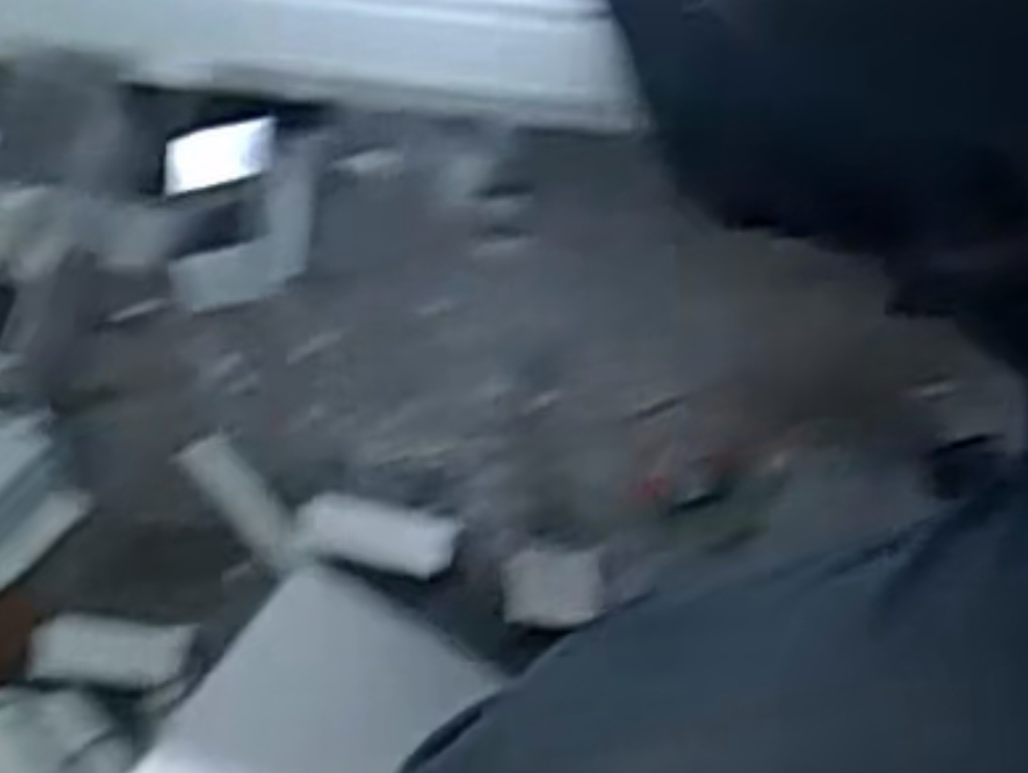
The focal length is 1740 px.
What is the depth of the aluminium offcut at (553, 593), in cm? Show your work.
Edge pixels: (501, 586), (604, 586)
True size ~ 5.2 cm
Size in pixels = 604 - 501 = 103 px
Distance from the camera = focal length * true size / size in pixels = 1740 * 5.2 / 103 = 87.8 cm
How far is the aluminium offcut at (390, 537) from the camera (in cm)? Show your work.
Edge pixels: (295, 519), (457, 552)
True size ~ 8.3 cm
Size in pixels = sqrt((457 - 295)**2 + (552 - 519)**2) = 165 px
Distance from the camera = focal length * true size / size in pixels = 1740 * 8.3 / 165 = 87.5 cm
